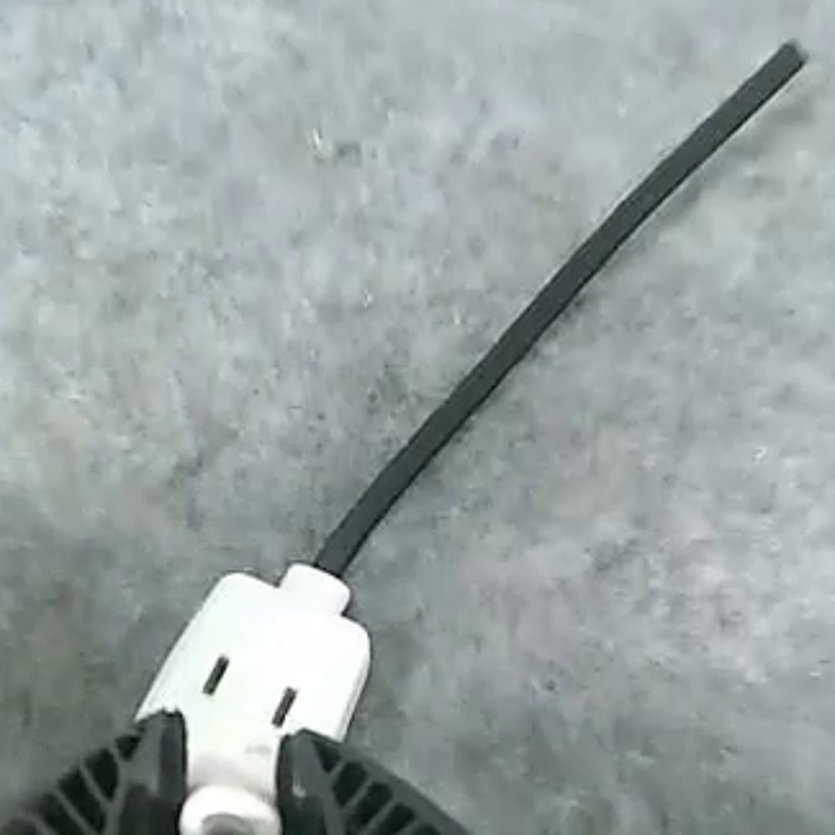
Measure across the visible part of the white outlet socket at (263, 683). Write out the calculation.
True size ≈ 3.0 cm
Endpoints: (186, 630), (340, 736)
Apparent size = √((340 − 186)² + (736 − 630)²) = 187 px
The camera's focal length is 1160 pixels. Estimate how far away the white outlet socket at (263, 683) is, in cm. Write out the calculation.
Depth = focal length × true size ÷ apparent size = 1160 × 3.0 ÷ 187 = 18.6 cm
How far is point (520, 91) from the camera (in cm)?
23.1
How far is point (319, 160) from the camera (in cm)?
23.3
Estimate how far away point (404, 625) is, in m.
0.201
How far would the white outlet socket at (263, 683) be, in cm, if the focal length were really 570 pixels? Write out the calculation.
Depth = focal length × true size ÷ apparent size = 570 × 3.0 ÷ 187 = 9.1 cm
